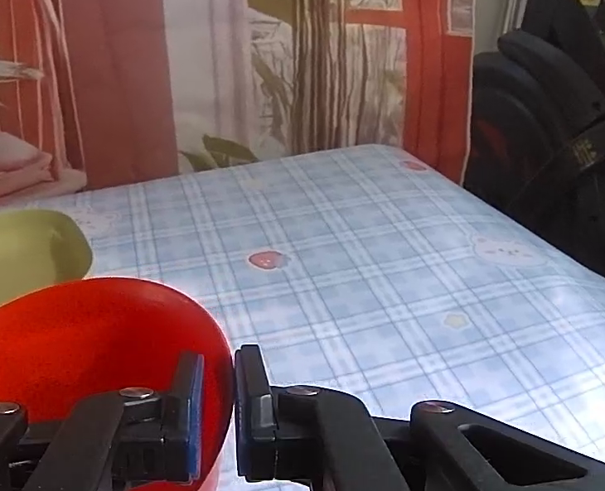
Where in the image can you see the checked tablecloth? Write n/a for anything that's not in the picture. x=410, y=286
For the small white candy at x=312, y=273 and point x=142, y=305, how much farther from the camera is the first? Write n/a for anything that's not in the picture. n/a
